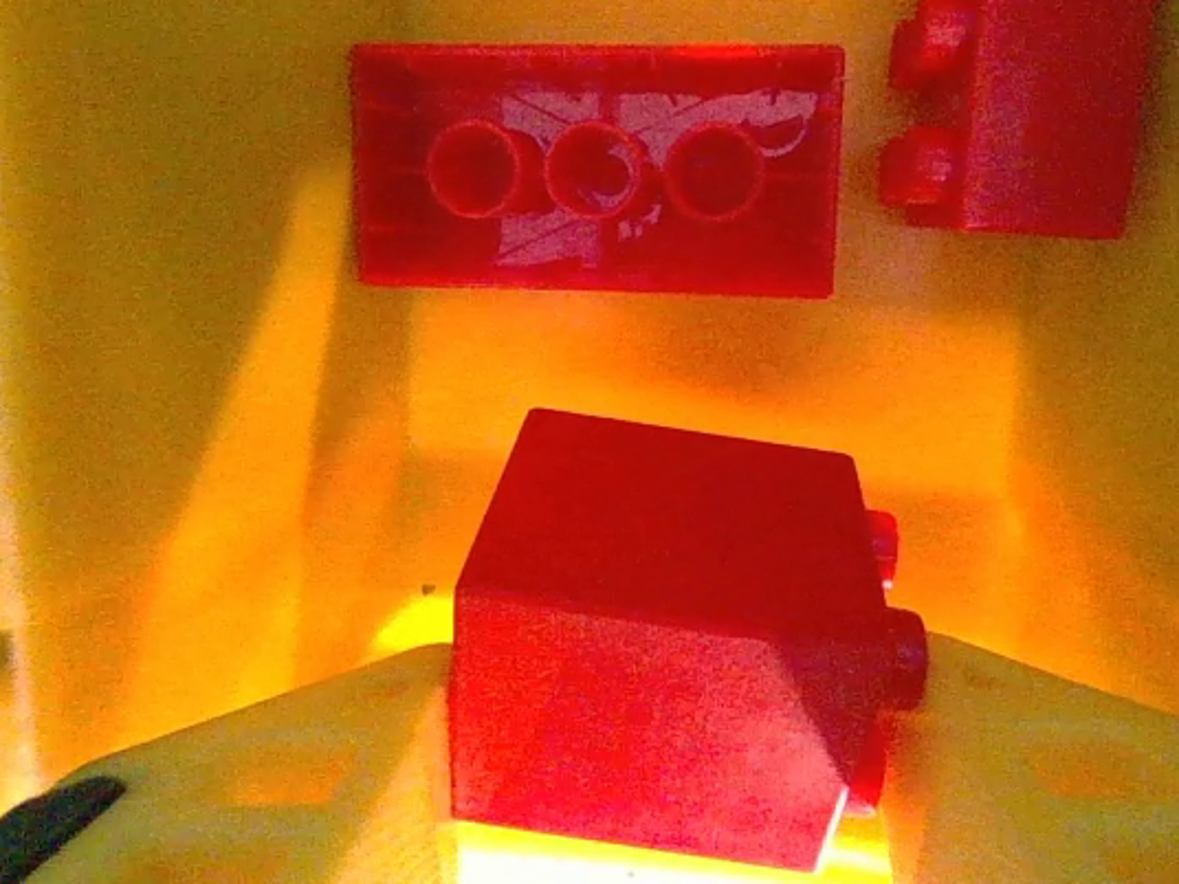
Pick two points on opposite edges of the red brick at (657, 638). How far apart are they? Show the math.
Real size ≈ 4.2 cm
Endpoints: (453, 607), (923, 679)
Size in the image = √((923 − 453)² + (679 − 607)²) = 475 px
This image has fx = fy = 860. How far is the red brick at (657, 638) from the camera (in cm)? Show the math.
Depth = focal length × real size ÷ size in the image = 860 × 4.2 ÷ 475 = 7.6 cm
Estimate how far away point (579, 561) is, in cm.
8.0
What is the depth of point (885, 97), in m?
0.127
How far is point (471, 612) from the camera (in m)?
0.075
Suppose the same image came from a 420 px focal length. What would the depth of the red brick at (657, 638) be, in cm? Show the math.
Depth = focal length × real size ÷ size in the image = 420 × 4.2 ÷ 475 = 3.7 cm
